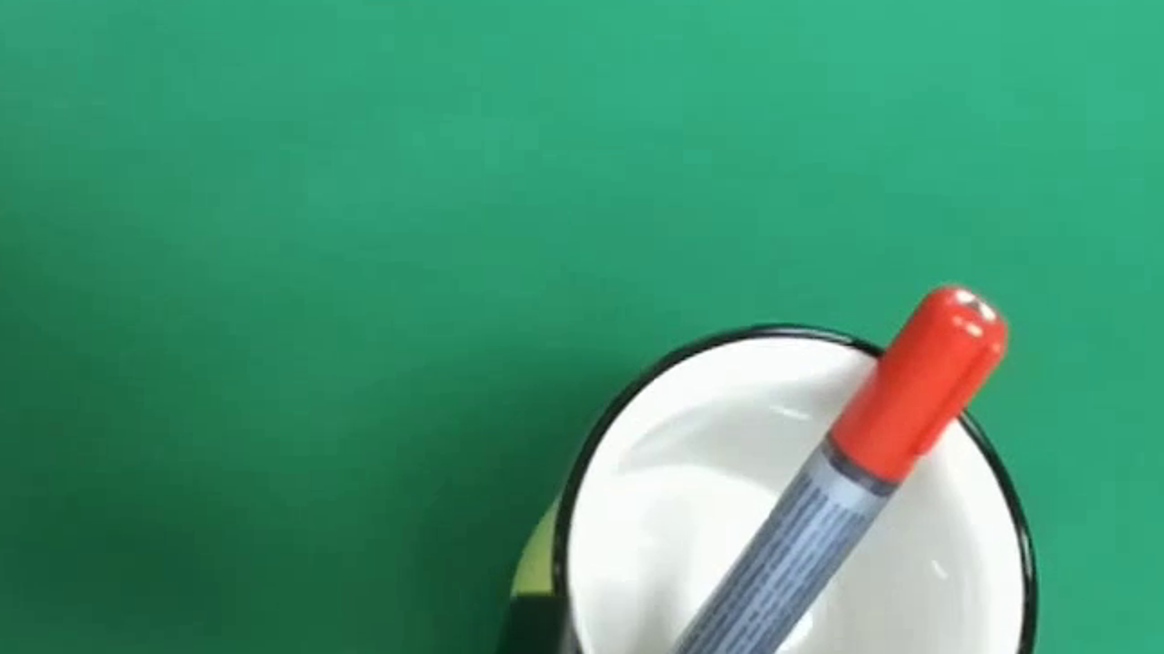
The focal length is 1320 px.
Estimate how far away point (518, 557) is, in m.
0.31
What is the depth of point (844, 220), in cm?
36.2
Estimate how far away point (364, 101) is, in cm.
32.8
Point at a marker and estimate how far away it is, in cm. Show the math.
Pixel: (943, 352)
Edges: (782, 492), (854, 547)
Span in pixels = √((854 - 782)² + (547 - 492)²) = 91 px
Physical span ≈ 1.7 cm
Distance from the camera = focal length × physical span / span in pixels = 1320 × 1.7 / 91 = 24.7 cm
